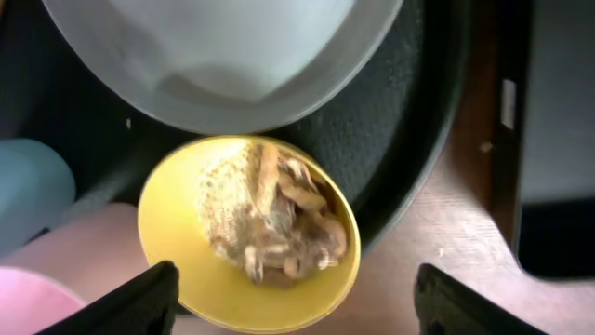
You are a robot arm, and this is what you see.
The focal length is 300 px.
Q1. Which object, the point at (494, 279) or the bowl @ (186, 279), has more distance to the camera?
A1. The point at (494, 279)

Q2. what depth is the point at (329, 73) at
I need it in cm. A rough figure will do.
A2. 17 centimeters

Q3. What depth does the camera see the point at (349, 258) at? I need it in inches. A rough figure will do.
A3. 6 inches

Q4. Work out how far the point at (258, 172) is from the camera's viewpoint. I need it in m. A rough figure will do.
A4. 0.18 meters

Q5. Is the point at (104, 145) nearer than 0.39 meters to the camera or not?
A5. Yep

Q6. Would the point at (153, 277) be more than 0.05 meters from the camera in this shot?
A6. Yep

